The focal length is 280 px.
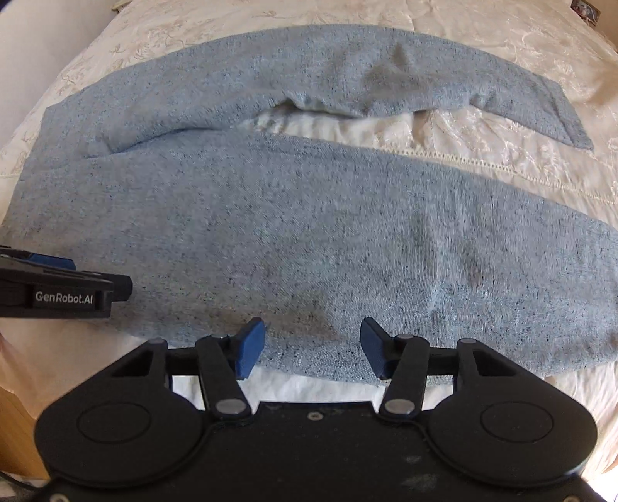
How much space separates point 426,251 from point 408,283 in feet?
0.09

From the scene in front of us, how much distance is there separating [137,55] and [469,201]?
0.60 meters

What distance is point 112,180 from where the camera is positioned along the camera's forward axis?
0.25 m

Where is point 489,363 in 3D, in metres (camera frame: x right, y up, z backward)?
(0.054, -0.034, -0.076)

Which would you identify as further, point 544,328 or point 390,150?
point 390,150

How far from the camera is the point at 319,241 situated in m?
0.21

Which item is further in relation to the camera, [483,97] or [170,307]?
[483,97]

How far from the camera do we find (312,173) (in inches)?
9.24

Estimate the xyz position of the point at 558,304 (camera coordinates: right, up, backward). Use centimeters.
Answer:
(20.4, -4.2, -18.2)

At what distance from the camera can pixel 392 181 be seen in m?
0.23

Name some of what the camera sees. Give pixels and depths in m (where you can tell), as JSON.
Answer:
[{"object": "grey pants", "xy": [309, 239], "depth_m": 0.214}, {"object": "bed", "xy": [482, 23]}]

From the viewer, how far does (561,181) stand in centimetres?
23.0

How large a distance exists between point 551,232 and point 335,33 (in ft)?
1.14

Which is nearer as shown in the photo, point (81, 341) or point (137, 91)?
point (81, 341)

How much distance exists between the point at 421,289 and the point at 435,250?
0.03 metres

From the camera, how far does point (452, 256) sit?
0.666 feet

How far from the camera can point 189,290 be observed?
0.662ft

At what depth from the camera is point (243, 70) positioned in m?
0.28
